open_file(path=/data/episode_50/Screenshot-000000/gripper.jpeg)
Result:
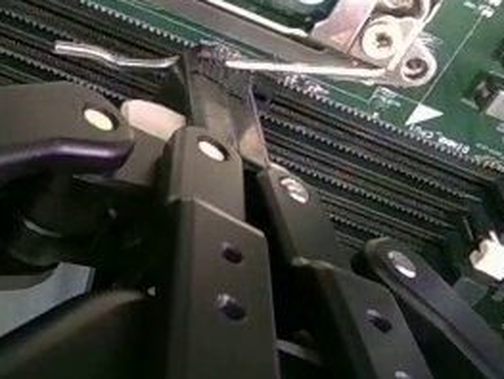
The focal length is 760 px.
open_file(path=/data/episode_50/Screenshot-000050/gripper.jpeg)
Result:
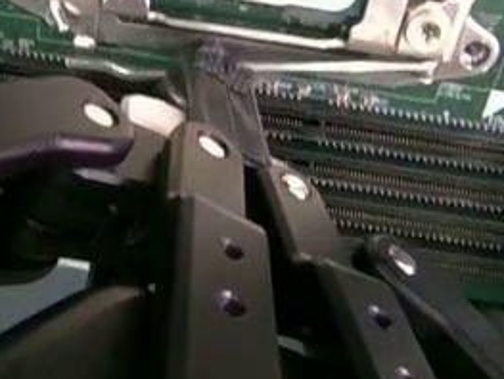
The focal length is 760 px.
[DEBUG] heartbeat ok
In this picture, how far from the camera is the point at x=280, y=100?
165mm
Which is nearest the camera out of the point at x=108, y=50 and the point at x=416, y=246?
the point at x=108, y=50
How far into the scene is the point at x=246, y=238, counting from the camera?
100mm
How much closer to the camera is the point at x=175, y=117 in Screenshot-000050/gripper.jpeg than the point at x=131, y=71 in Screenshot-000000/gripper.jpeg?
46mm
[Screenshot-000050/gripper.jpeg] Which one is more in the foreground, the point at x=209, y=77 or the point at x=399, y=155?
the point at x=209, y=77
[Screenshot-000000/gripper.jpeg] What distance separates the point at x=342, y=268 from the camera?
117mm
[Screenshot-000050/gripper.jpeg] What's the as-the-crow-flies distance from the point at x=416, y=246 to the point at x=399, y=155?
24mm
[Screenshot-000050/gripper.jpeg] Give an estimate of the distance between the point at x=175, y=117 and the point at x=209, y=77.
18mm
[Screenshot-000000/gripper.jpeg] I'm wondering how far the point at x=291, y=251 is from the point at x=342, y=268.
9mm
